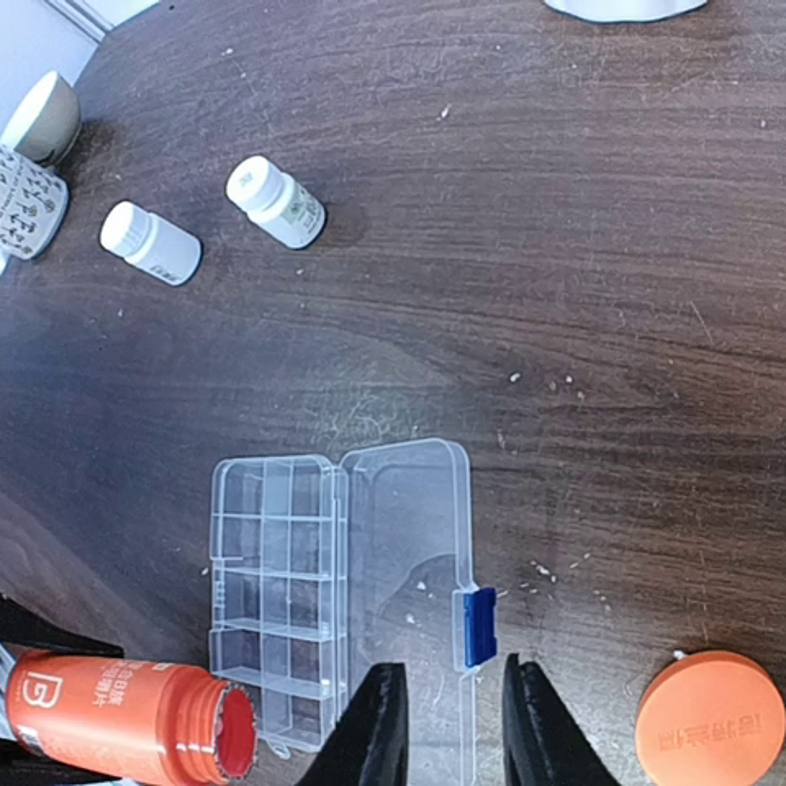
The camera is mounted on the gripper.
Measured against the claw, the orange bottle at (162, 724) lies left.
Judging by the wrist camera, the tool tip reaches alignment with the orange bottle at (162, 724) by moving down.
